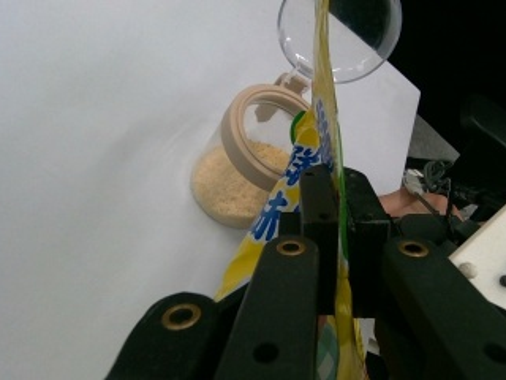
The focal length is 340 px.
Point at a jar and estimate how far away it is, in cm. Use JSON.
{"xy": [242, 162], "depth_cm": 21.4}
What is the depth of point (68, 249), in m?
0.223
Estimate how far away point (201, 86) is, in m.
0.329
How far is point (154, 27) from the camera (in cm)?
32.7
